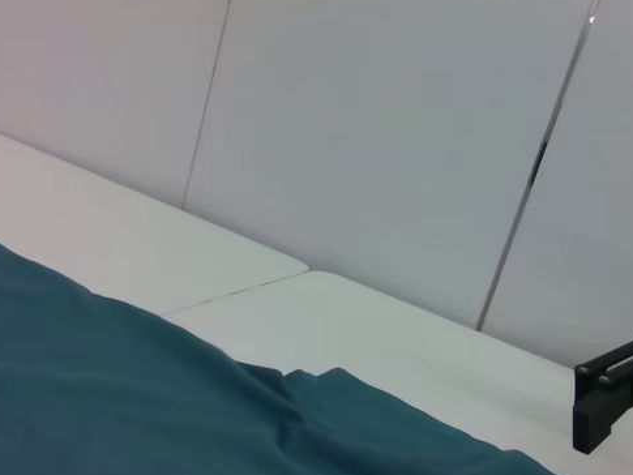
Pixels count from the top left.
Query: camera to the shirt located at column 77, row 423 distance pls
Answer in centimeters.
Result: Roughly 43.3 cm.
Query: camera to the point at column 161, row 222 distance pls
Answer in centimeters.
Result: Roughly 87.9 cm.
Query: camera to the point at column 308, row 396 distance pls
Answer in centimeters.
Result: Roughly 54.6 cm.
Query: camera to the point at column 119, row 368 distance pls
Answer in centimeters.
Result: Roughly 50.5 cm.
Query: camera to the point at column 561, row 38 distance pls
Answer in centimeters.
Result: Roughly 76.1 cm.
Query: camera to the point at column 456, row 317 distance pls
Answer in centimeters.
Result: Roughly 82.6 cm.
